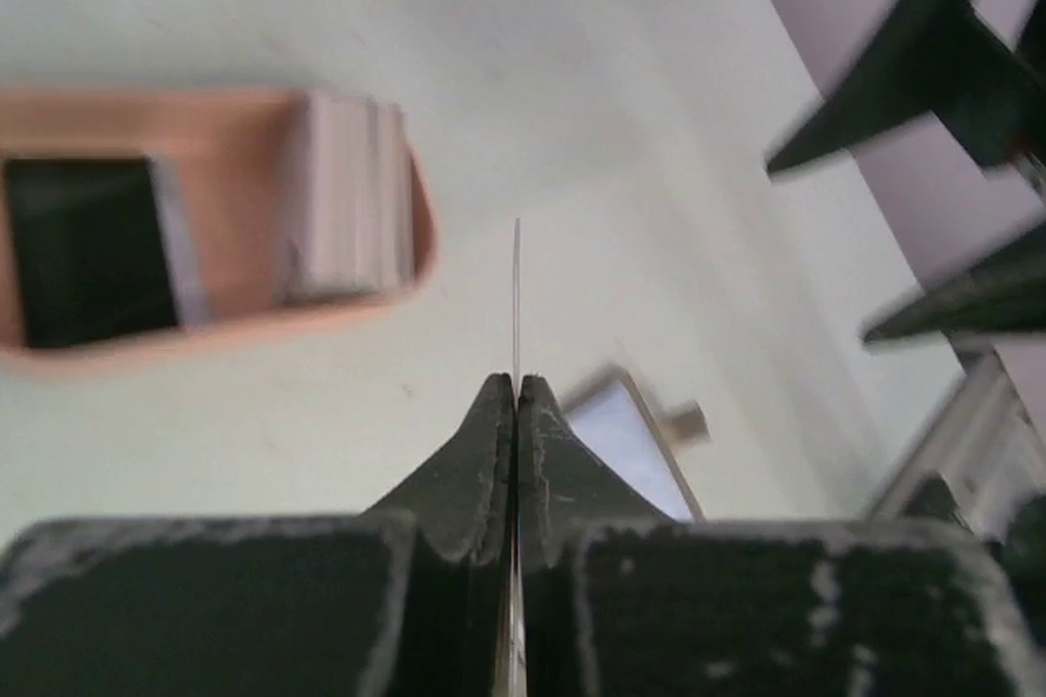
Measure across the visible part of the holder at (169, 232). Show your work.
Real span: about 10.6 cm
Edges: (169, 92), (169, 353)
Apparent span = 353 - 92 = 261 px
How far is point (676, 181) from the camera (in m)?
0.51
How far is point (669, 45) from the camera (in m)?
0.55
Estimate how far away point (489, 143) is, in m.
0.42
